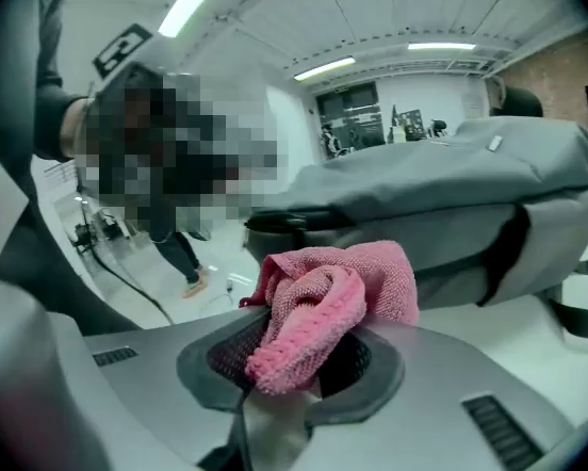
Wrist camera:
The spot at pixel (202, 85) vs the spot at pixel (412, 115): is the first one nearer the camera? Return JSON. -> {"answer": false}
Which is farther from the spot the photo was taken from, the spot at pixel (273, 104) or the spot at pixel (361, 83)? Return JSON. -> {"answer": "spot at pixel (361, 83)"}
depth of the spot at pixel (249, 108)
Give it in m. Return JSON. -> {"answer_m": 2.71}
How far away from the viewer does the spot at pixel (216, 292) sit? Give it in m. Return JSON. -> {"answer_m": 1.37}
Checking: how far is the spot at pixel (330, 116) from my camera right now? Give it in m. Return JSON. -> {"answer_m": 4.15}
